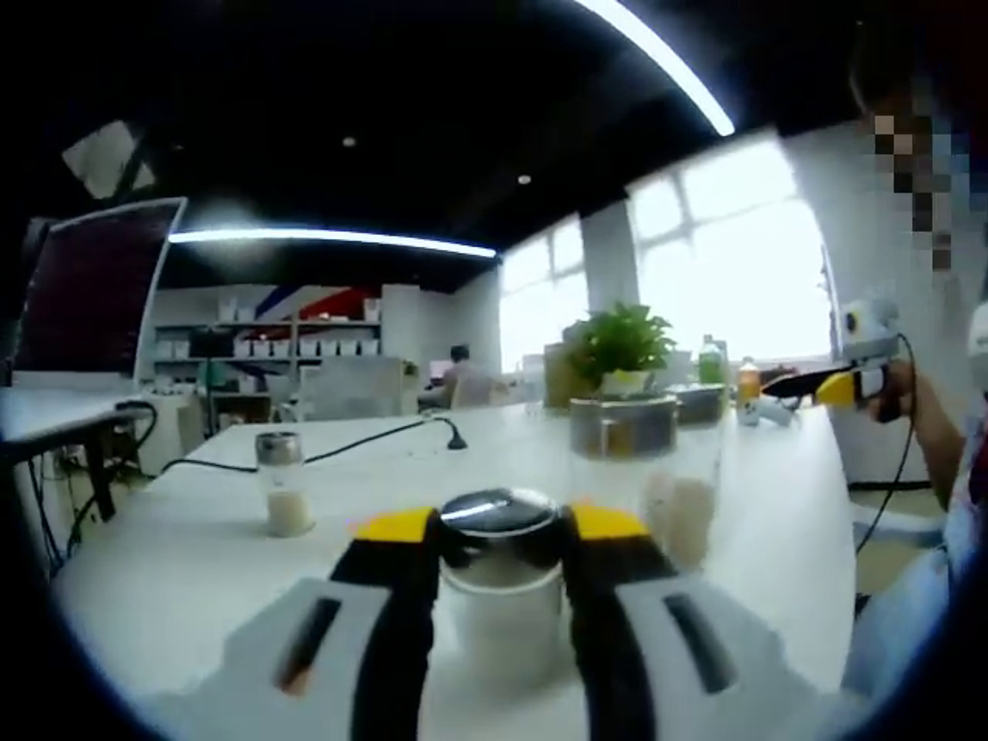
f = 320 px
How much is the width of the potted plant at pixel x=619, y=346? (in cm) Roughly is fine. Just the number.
28
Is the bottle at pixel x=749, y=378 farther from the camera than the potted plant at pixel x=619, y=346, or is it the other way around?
potted plant
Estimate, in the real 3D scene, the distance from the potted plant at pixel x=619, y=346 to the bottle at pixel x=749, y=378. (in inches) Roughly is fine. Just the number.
18
